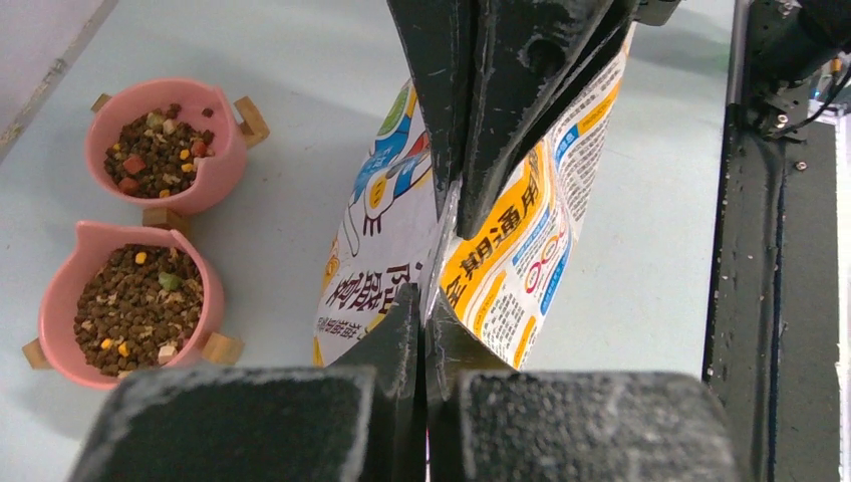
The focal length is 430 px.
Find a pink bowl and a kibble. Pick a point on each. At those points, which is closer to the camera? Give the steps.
Pink bowl: pixel (158, 92), depth: about 40.5 cm
Kibble: pixel (139, 303), depth: about 35.0 cm
Comparison: 35.0 < 40.5
Closer: kibble
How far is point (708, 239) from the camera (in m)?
0.441
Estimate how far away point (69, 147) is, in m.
0.433
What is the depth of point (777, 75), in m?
0.489
